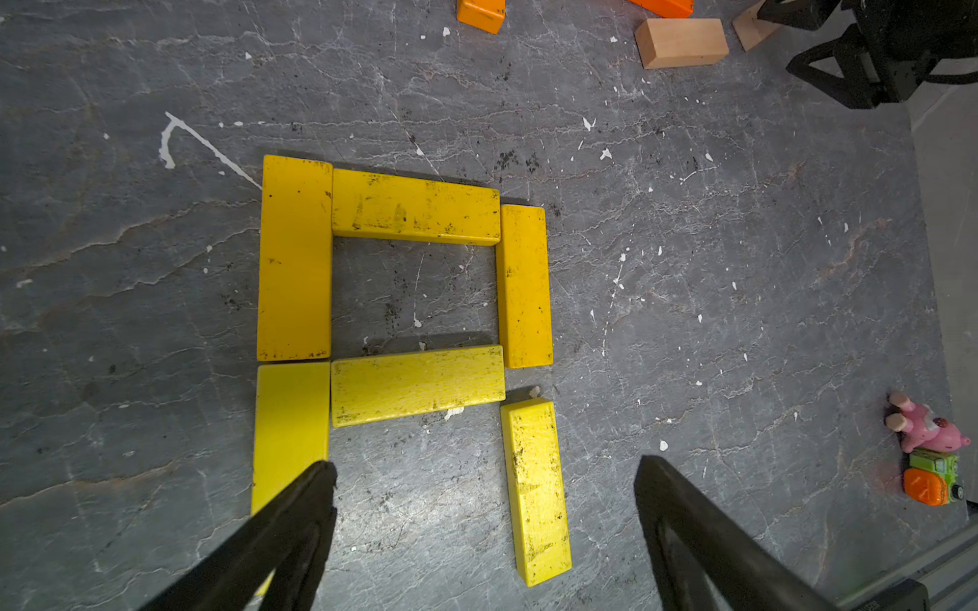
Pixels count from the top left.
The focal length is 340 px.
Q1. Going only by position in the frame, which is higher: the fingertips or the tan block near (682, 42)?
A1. the tan block near (682, 42)

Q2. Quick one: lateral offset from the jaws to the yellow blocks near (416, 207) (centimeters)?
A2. left by 3.8 cm

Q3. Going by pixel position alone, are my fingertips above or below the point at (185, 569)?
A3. above

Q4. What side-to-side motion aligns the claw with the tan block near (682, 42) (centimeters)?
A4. right by 15.7 cm

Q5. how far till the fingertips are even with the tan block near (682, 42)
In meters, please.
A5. roughly 0.266 m

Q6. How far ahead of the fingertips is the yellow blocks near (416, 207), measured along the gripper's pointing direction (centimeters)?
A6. roughly 12.0 cm

